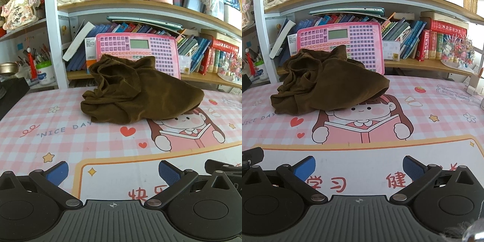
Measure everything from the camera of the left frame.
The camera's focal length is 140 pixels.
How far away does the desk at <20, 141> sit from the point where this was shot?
roughly 10.8 in
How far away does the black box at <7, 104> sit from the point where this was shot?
roughly 15.3 in
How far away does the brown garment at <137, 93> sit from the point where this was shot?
roughly 13.3 in
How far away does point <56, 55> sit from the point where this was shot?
roughly 16.9 in
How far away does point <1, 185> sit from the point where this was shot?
roughly 2.2 in
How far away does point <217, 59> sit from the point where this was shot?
roughly 22.3 in
